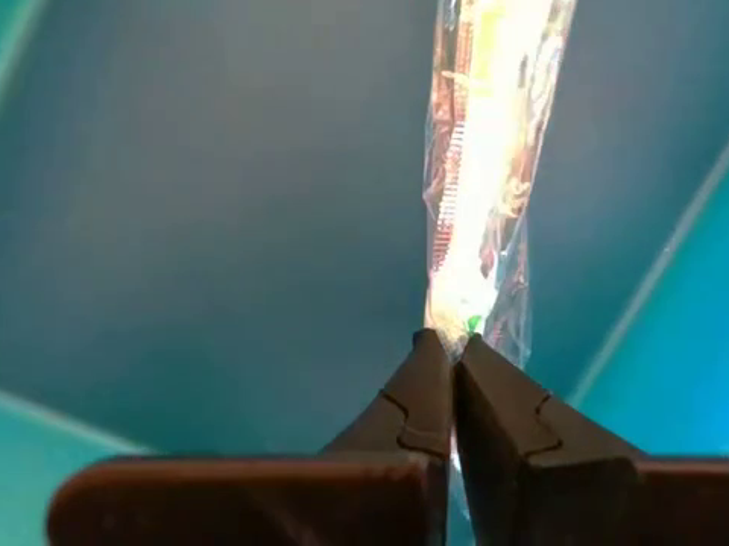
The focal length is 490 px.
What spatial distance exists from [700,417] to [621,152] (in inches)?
2.80

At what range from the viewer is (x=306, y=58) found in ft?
0.393

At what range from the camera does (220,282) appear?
0.427 feet

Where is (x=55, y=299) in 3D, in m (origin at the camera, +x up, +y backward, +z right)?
(-0.007, -0.128, -0.076)

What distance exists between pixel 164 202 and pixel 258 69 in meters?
0.040

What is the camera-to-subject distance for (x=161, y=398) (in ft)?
0.445

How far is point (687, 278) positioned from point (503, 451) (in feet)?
0.316

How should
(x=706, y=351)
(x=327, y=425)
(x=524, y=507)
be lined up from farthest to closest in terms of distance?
(x=327, y=425), (x=706, y=351), (x=524, y=507)

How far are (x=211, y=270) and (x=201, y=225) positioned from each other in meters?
0.012

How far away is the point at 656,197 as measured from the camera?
133 millimetres

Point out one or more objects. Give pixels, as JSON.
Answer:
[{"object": "clear-wrapped toothbrush", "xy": [473, 310]}]

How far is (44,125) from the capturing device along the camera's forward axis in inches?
4.72

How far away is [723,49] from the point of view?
0.125 meters

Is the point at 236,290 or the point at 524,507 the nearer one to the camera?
the point at 524,507

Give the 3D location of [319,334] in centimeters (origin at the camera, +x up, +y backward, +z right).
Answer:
(-1.7, -13.5, -1.2)

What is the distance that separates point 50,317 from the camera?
129 mm

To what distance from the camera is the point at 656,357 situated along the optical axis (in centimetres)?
12.8

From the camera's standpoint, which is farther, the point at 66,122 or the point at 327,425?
the point at 327,425
